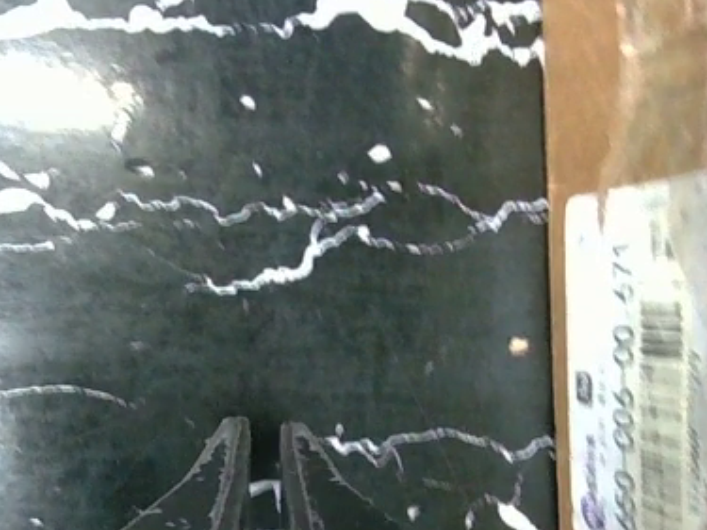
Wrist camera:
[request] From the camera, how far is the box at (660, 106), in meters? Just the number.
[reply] 0.142
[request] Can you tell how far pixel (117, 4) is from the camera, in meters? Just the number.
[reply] 0.146
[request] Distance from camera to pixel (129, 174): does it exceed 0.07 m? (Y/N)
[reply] Y
